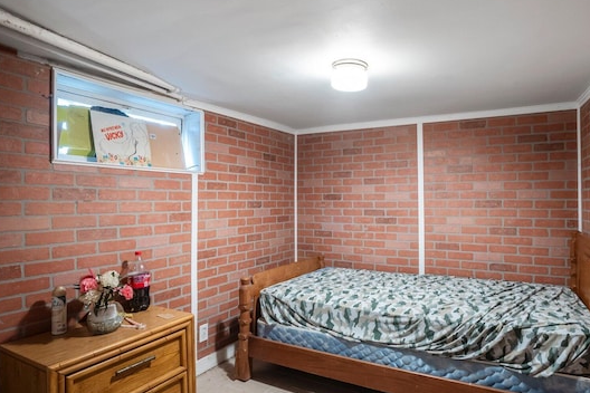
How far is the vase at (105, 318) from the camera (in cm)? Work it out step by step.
Endpoints: (86, 317), (124, 317)
True size: about 20.2 cm
Size in pixels = 124 - 86 = 38 px
Focal length: about 340 px
Depth = focal length * true size / size in pixels = 340 * 20.2 / 38 = 180.7 cm
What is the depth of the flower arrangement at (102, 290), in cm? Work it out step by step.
Endpoints: (78, 299), (132, 290)
True size: about 30.5 cm
Size in pixels = sqrt((132 - 78)^2 + (299 - 290)^2) = 55 px
Depth = focal length * true size / size in pixels = 340 * 30.5 / 55 = 188.5 cm
